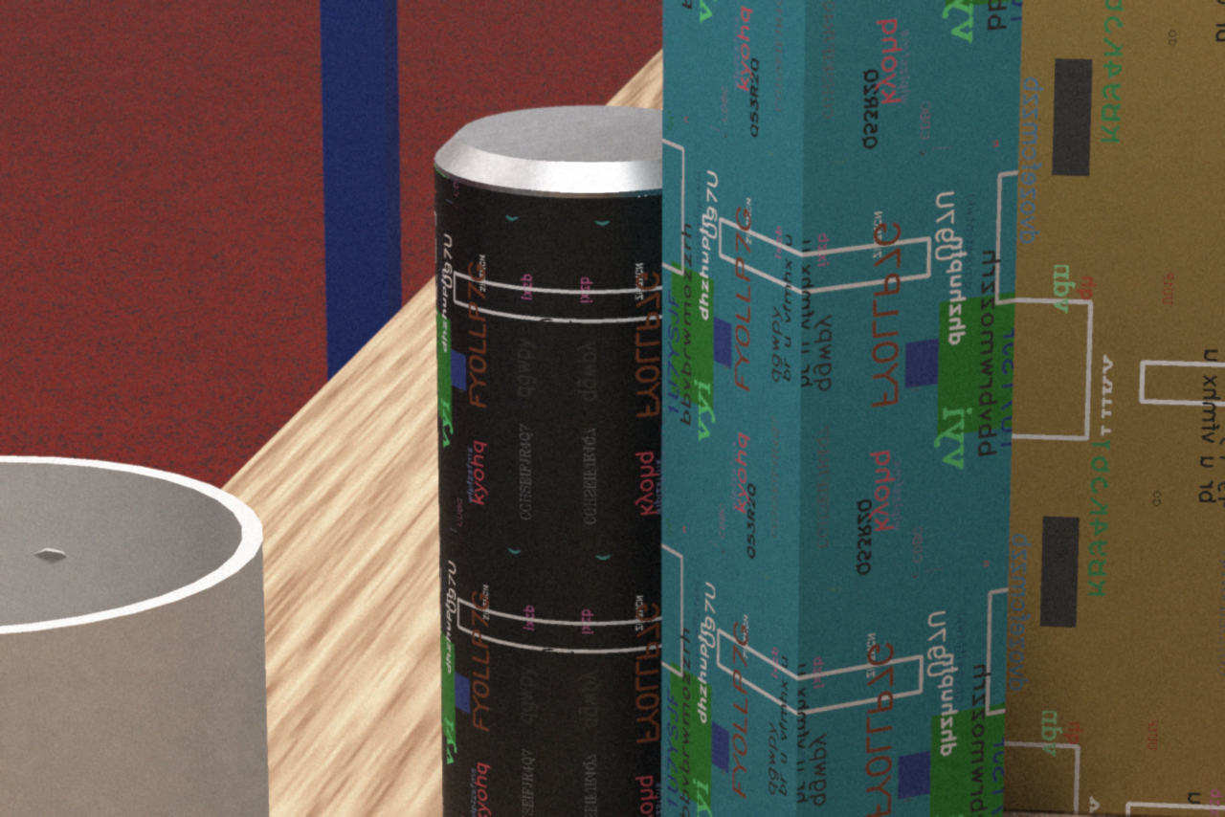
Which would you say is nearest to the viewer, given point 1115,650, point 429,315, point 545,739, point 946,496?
point 946,496

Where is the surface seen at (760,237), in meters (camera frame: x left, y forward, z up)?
(-0.023, 0.680, 0.026)

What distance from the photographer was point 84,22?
15.392 feet

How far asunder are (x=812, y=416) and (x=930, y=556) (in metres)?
0.034

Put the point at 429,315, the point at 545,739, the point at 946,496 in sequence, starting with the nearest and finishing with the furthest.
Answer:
the point at 946,496
the point at 545,739
the point at 429,315

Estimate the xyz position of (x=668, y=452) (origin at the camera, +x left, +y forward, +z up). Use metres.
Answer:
(-0.009, 0.718, -0.007)

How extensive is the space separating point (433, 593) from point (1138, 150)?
0.223 metres

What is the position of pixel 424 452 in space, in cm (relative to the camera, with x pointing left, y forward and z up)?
(4.4, 103.3, -1.0)

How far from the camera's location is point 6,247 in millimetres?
3735

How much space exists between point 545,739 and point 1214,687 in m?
0.131

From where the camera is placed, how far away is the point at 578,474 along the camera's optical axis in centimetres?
73.5

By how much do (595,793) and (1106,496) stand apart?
112mm

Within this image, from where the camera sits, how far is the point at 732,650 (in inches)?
27.80

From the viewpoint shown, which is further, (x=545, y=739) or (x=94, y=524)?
(x=545, y=739)

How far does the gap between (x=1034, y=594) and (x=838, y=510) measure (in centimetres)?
12.3

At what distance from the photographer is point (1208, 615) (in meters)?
0.795

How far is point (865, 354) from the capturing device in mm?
678

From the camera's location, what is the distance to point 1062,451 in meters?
0.790

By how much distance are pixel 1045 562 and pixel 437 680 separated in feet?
0.471

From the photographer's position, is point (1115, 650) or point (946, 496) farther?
point (1115, 650)

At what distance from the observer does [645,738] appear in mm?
749

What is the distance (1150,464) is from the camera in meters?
0.788

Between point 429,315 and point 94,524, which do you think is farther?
point 429,315
